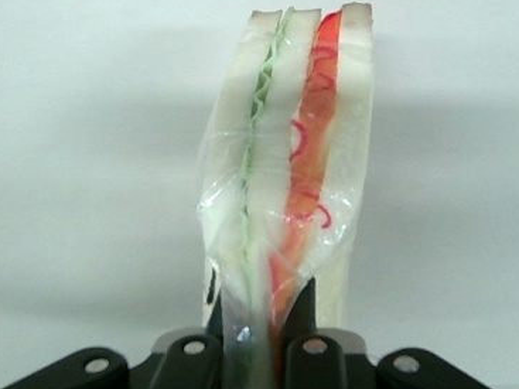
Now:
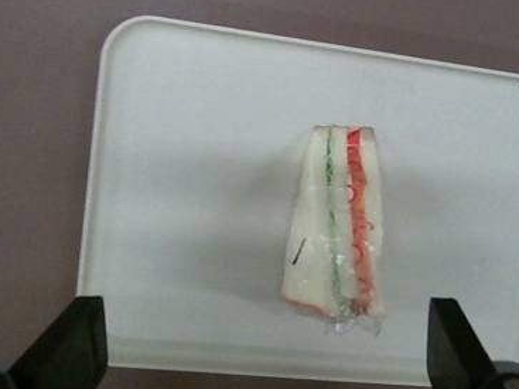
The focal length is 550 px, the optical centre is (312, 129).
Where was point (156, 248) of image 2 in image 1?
[52, 273]
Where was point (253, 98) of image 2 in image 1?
[169, 26]
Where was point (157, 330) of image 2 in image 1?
hidden
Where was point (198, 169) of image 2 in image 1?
[97, 147]
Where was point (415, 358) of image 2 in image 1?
hidden
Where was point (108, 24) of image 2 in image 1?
out of view
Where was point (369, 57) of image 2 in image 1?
out of view
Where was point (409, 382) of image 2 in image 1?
out of view
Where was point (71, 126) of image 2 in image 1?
out of view
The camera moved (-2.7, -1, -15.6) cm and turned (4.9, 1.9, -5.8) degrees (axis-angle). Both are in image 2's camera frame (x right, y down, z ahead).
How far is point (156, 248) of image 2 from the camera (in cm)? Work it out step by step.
Same point in image 1: (52, 273)
Lens distortion: small
With the camera's turn undone = (52, 273) rotated by (-4.9, -1.9, 5.8) degrees = (6, 298)
Shift in x = 6 - 156 = -150 px
Pixels from centre = 6 - 312 = -306 px
Depth = (focal length * move right - pixels from centre * move ahead) / shift = (550 * (-2.7) - (-306) * (-15.6)) / (-150) = (-1485 - 4773.6) / (-150) = -6258.6 / (-150) = 41.7 cm
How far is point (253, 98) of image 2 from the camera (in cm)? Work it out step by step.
Same point in image 1: (169, 26)
Lens distortion: small
With the camera's turn undone = (169, 26) rotated by (-4.9, -1.9, 5.8) degrees = (160, 59)
Shift in x = 160 - 253 = -93 px
Pixels from centre = 160 - 312 = -152 px
Depth = (focal length * move right - pixels from centre * move ahead) / shift = (550 * (-2.7) - (-152) * (-15.6)) / (-93) = (-1485 - 2371.2) / (-93) = -3856.2 / (-93) = 41.5 cm
